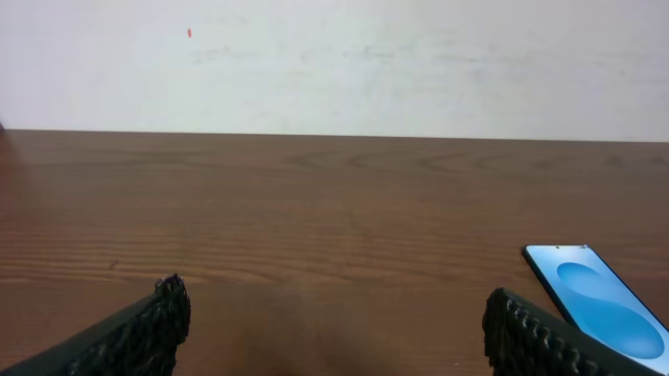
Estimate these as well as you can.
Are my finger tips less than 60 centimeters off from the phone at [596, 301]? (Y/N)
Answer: Y
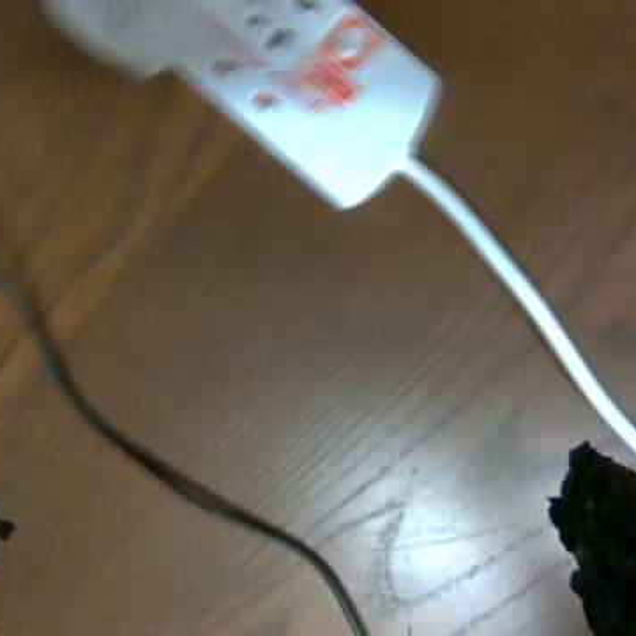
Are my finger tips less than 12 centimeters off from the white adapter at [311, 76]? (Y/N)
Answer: N
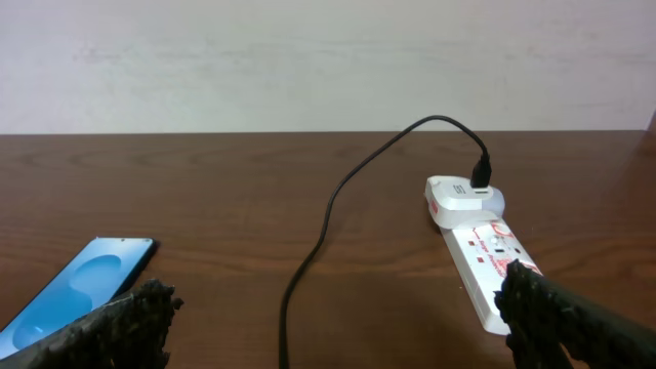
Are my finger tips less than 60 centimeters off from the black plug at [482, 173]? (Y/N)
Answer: Y
